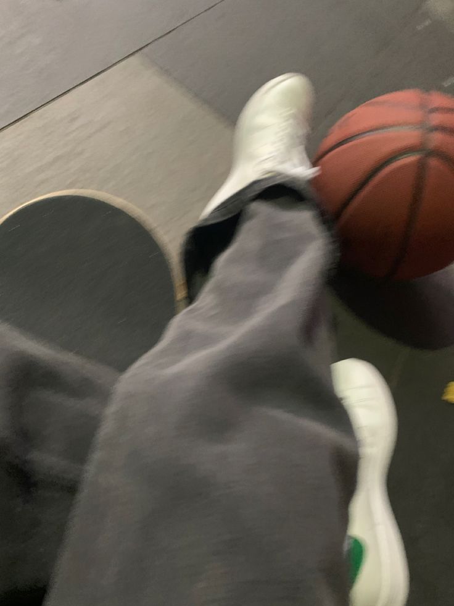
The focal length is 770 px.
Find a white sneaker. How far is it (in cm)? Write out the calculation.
Location: (271, 138)
Edges: (203, 218), (303, 76)
Apparent size = √((303 - 203)² + (218 - 76)²) = 174 px
Physical size ≈ 21.0 cm
Depth = focal length × physical size / apparent size = 770 × 21.0 / 174 = 92.9 cm
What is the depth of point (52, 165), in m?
1.001
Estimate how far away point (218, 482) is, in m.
0.575
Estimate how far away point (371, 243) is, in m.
0.829
